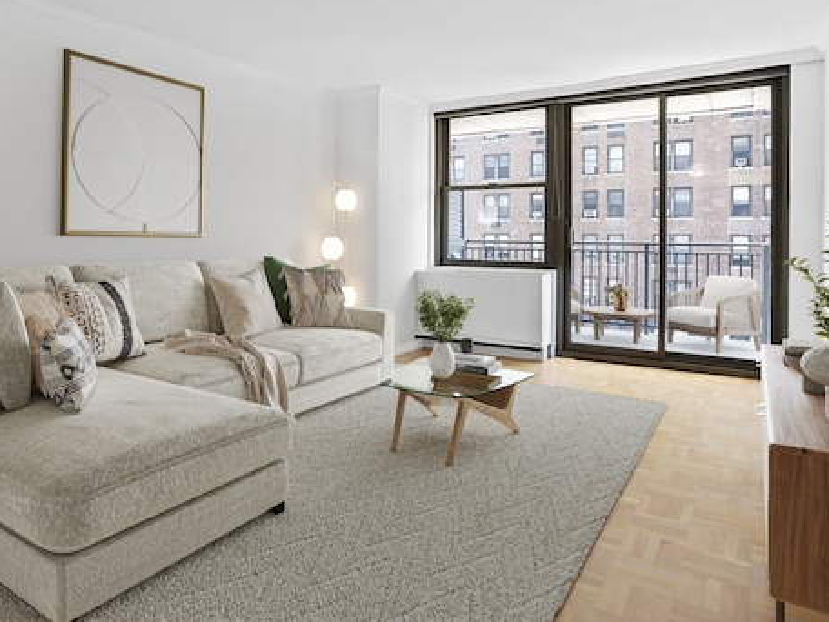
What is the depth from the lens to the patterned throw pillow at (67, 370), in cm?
219.3
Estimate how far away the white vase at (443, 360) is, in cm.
318.8
